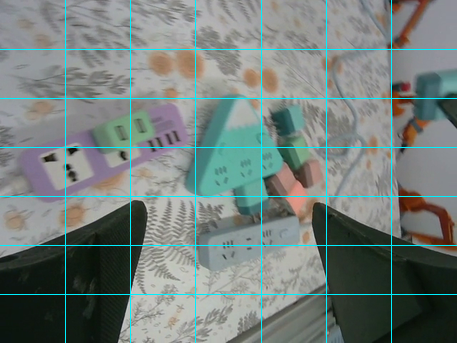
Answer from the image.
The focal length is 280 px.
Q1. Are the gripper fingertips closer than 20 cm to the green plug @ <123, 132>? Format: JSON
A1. {"value": true}

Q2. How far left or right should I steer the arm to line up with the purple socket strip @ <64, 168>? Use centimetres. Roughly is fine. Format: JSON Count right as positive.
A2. {"right_cm": -14}

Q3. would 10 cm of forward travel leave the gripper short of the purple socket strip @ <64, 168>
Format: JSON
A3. {"value": false}

